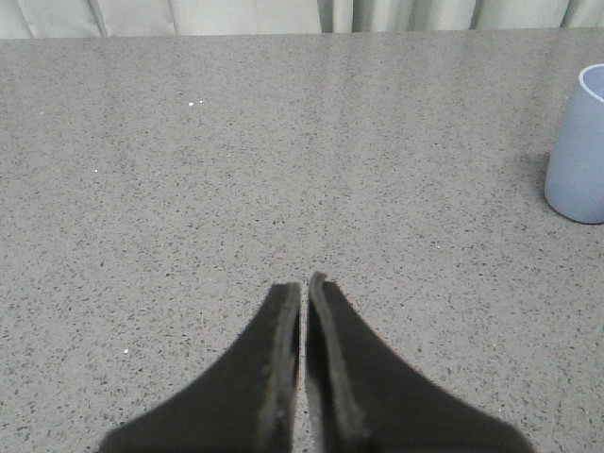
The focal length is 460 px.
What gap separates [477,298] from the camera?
0.317 m

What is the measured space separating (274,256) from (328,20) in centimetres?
42.2

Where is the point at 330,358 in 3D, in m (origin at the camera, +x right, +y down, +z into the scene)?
(0.005, 0.027, 0.083)

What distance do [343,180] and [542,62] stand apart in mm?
363

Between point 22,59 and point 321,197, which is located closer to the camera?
point 321,197

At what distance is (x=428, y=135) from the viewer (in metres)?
0.465

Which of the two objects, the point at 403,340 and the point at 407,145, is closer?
the point at 403,340

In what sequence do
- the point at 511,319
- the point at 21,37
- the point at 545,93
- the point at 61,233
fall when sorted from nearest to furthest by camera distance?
the point at 511,319 < the point at 61,233 < the point at 545,93 < the point at 21,37

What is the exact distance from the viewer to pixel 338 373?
0.250ft

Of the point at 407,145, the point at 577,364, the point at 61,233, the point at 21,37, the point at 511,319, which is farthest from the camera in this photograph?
the point at 21,37

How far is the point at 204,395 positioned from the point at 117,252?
0.979 feet

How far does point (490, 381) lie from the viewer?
27.3 cm

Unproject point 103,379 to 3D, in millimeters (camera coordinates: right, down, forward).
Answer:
(-115, 100, 269)

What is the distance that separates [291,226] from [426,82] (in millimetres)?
291

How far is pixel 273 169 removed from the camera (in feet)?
1.372

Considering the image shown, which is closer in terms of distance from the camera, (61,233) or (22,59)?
(61,233)

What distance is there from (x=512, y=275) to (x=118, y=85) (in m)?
0.447

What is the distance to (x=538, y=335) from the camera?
0.297 metres

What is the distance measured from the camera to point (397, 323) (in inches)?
11.85

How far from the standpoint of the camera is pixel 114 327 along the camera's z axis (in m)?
0.295

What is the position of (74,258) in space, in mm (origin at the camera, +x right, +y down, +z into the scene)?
(-165, 38, 336)

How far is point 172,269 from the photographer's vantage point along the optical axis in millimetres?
330
